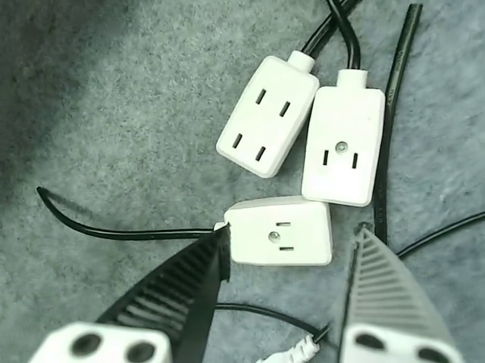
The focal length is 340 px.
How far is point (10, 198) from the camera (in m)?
0.225
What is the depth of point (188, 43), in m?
0.172
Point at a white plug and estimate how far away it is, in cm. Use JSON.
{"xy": [263, 126], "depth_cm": 14.7}
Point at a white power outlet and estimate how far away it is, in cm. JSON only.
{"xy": [282, 231], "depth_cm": 15.5}
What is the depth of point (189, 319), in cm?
8.6
